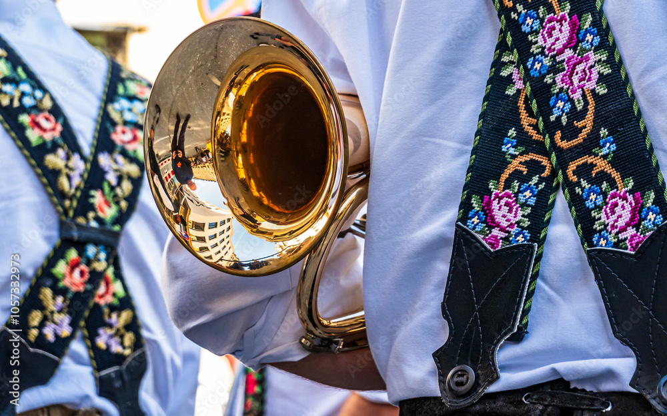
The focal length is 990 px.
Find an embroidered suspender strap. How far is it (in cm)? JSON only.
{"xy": [494, 238], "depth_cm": 61.7}
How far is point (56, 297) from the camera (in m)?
0.994
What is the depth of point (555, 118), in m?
0.602
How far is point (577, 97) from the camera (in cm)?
59.5
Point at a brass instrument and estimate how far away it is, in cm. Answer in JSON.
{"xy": [256, 161], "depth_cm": 72.3}
